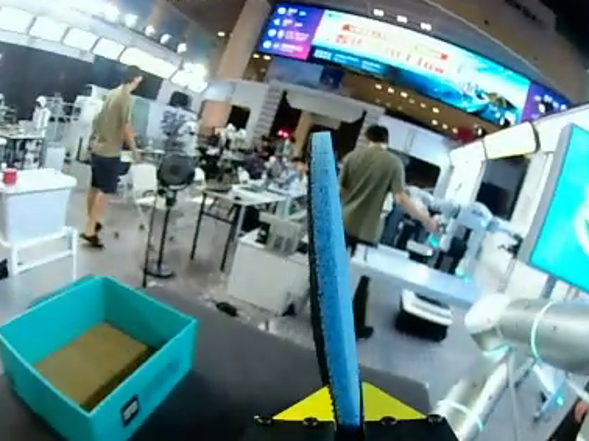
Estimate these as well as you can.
(1) how far away is pixel (83, 398) from the camera in this shot
Solution: It's 0.50 metres away.
(2) How far off is pixel (212, 328) from whoever took this picture?
Solution: That's 0.93 metres.
(3) How much more remote from the camera is pixel (259, 198) than pixel (575, 279)?
Solution: Pixel (259, 198) is 2.49 metres farther back.
(4) Pixel (365, 329) is how far from the camera?
Solution: 2.69 metres from the camera.
(5) What's farther from the viewpoint: pixel (441, 5) or pixel (483, 433)?
Solution: Pixel (441, 5) sits farther back.
(6) How far are pixel (365, 329) and pixel (575, 279) from each other?
Solution: The distance is about 1.92 metres.
